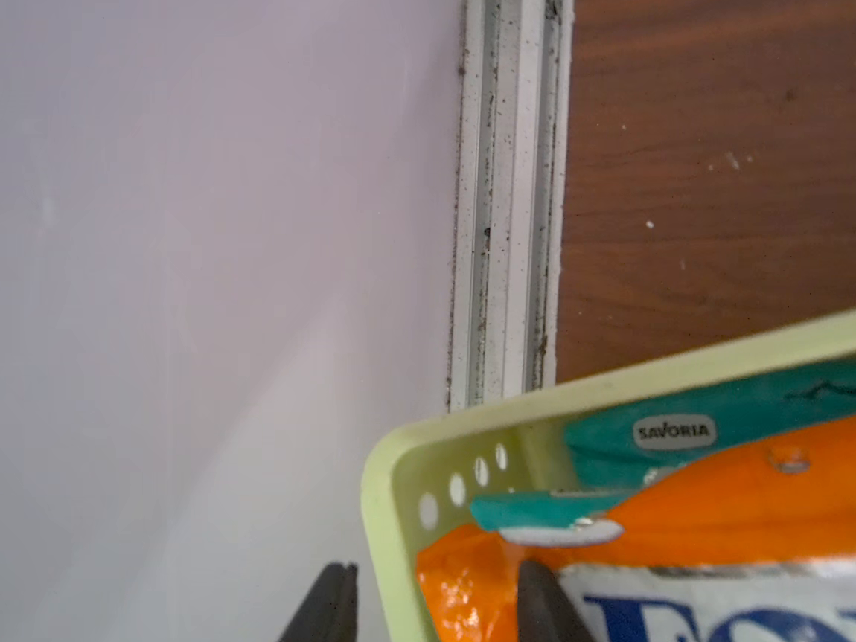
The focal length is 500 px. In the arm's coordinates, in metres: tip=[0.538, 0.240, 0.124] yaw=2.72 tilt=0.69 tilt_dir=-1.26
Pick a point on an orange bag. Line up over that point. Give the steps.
Orange bag: at (835, 484)
Spot straight below the gripper: (462, 530)
Gap right in the image ~ 0.065 m
Gap up in the image ~ 0.019 m
Image right, in the arm's axes = (cos(yaw), sin(yaw)) = (cos(2.72), sin(2.72)) = (-0.912, 0.409)
Image up, in the arm's axes = (-sin(yaw), cos(yaw)) = (-0.409, -0.912)
Move = gap right * image right + gap up * image up = 0.065 * (-0.912, 0.409) + 0.019 * (-0.409, -0.912) = (-0.067, 0.009) m
Goal = tip + move = (0.538, 0.240) + (-0.067, 0.009) = (0.471, 0.249) m
Distance to move = sqrt((-0.067)**2 + 0.009**2) = 0.068 m
Lined up to begin with (within 0.02 m)? 0.068 >= 0.02, so no
